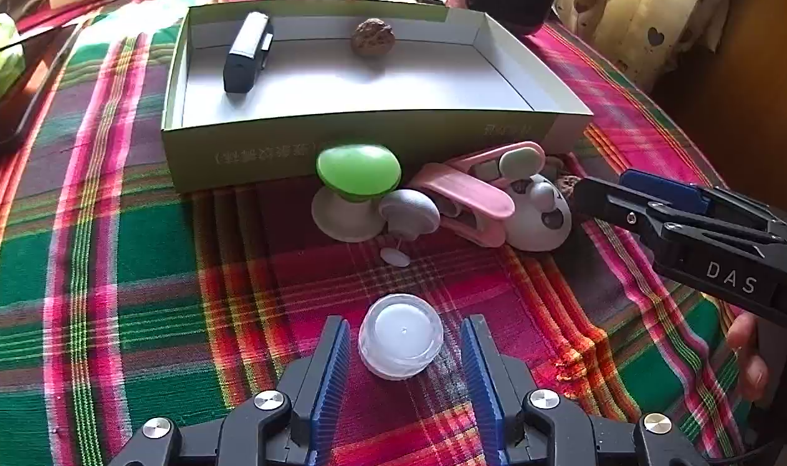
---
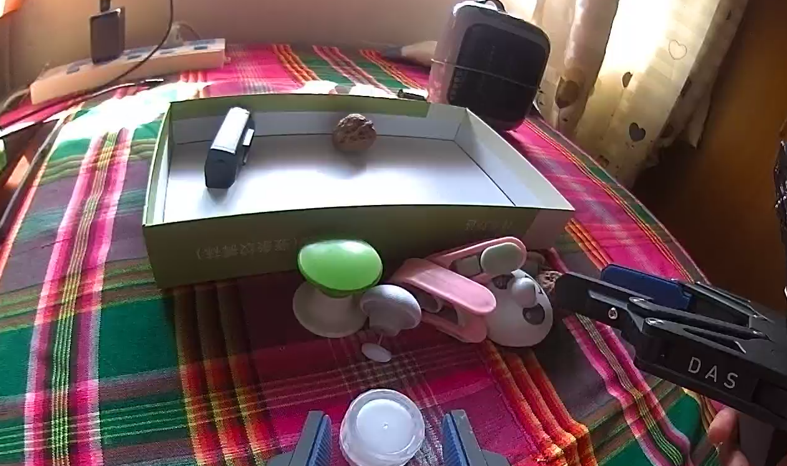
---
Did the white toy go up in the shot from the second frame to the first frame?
Yes.
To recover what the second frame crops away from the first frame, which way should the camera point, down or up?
Down.
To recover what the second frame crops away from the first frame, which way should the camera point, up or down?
Down.
